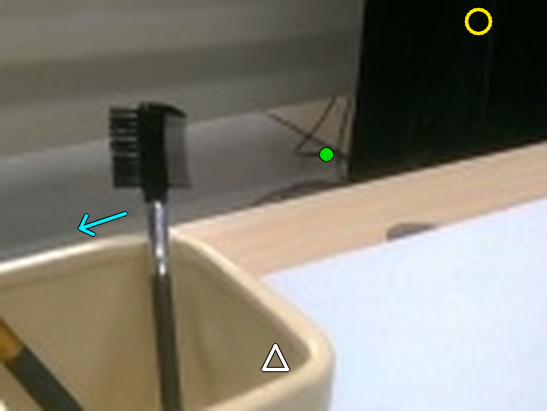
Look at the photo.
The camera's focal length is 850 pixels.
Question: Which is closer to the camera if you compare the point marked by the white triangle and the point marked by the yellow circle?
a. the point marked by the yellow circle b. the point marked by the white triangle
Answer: b

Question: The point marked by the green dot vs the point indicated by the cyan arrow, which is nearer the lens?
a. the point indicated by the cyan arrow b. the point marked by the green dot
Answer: a

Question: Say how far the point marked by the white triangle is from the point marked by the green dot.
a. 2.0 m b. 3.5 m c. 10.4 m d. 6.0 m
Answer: a

